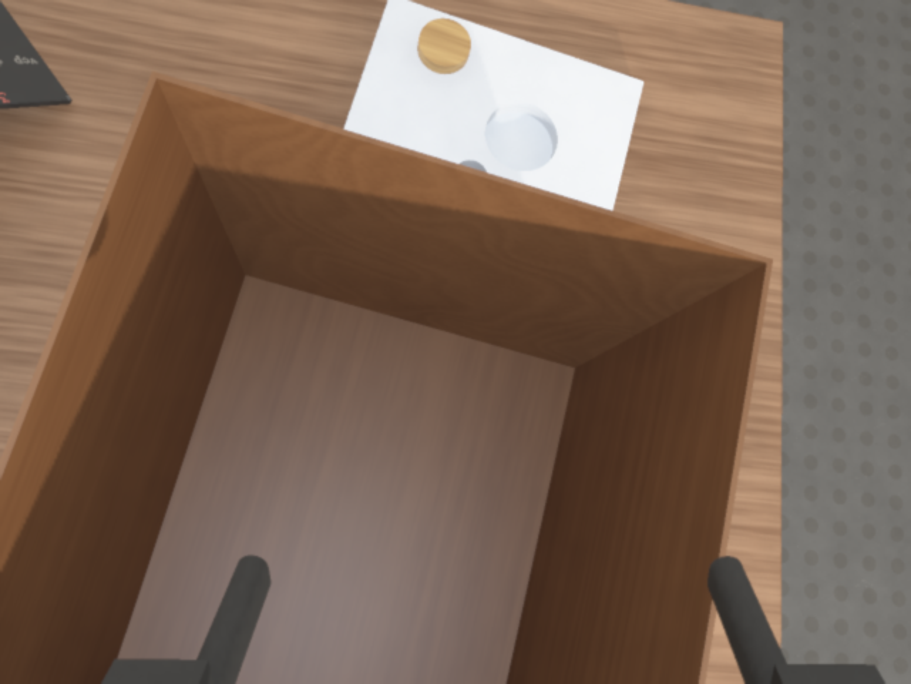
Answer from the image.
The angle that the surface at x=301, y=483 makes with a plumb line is 90°.
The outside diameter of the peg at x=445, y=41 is 2.9 cm.
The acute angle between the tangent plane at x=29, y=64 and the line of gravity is 51°.
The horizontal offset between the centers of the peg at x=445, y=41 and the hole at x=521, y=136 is 6.5 cm.
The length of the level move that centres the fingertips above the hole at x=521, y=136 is 21.7 cm.
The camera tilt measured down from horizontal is 76°.
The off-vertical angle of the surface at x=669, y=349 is 0°.
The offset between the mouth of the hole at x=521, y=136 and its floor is 1.1 cm.
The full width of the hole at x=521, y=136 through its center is 4.1 cm.
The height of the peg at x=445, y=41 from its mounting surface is 0.8 cm.
